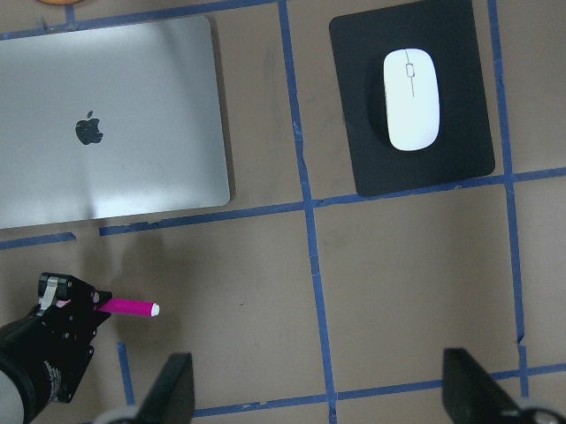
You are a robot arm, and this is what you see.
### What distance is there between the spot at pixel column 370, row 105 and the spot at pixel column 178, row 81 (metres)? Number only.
0.223

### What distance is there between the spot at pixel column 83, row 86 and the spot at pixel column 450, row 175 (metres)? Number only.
0.437

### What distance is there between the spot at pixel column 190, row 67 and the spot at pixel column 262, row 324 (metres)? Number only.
0.313

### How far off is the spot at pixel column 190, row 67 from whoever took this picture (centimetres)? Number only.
46.9

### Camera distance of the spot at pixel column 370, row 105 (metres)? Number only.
0.475

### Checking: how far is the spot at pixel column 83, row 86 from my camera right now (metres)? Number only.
0.471

